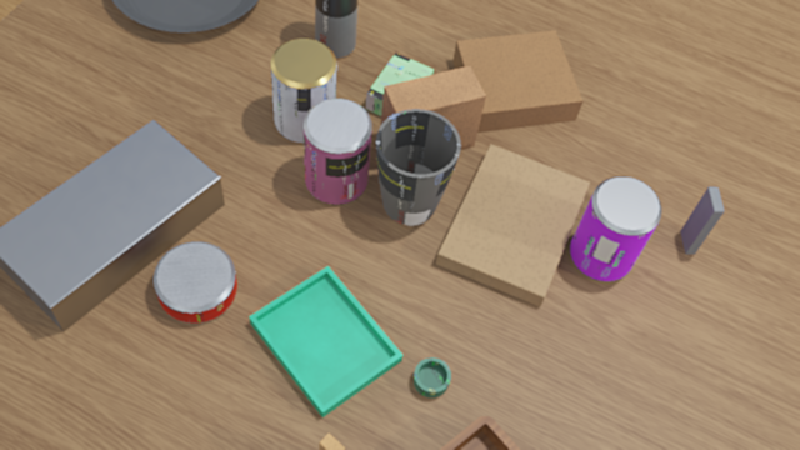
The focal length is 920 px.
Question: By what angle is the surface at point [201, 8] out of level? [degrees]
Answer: About 0 deg.

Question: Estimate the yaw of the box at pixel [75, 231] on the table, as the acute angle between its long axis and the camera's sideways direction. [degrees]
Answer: About 48 deg.

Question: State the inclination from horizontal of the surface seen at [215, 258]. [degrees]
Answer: About 1 deg.

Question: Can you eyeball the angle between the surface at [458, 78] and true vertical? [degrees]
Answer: About 90 deg.

